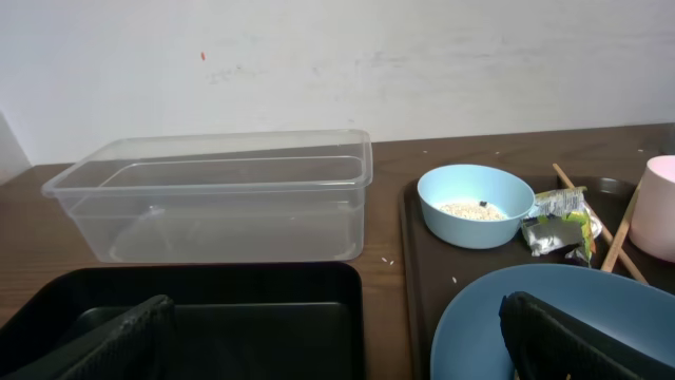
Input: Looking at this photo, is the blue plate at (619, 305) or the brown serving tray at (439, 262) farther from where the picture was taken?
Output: brown serving tray
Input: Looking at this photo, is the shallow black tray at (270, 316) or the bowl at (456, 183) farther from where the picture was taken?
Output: bowl
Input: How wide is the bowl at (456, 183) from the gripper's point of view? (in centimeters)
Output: 11.1
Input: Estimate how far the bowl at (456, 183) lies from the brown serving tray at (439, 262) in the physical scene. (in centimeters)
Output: 11.7
